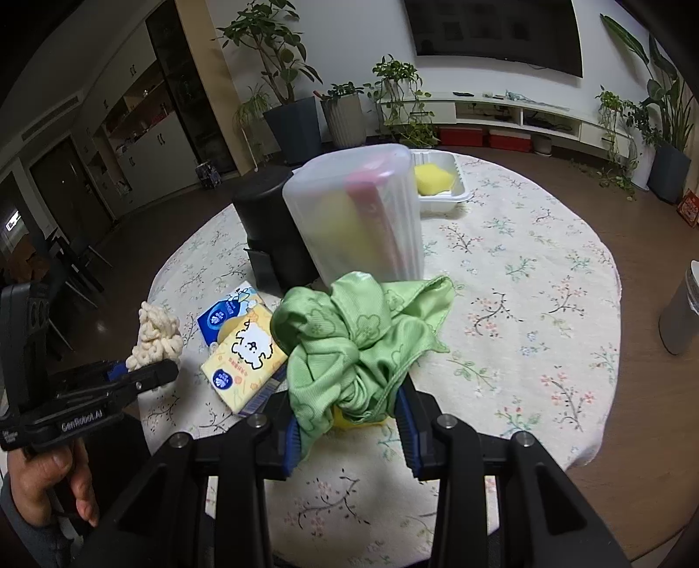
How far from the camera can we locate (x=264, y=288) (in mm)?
298

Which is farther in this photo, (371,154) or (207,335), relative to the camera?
(207,335)

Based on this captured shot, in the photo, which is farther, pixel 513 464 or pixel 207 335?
pixel 207 335

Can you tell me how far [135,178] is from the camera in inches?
97.52

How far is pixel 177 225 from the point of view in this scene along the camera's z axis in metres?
1.891

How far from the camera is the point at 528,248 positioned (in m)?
0.256

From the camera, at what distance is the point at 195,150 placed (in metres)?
2.084

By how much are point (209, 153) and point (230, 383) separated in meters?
2.814

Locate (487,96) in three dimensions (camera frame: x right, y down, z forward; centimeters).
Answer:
(97.4, -146.7, 128.7)

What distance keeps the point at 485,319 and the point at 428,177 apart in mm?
245

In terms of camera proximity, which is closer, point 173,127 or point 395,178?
point 395,178

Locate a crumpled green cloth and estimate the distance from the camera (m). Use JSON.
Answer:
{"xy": [353, 344], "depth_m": 0.098}

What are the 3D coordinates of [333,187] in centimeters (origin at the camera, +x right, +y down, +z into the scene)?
(-1.2, -8.4, 18.0)

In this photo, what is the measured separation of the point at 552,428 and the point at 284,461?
0.188 m

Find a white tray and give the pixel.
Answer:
[453,192]

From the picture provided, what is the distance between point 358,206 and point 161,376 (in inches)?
7.70

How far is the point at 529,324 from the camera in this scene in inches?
7.85

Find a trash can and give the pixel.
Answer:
[682, 314]

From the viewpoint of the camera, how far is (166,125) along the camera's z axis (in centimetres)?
182.7

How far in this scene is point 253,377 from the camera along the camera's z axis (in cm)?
17.5
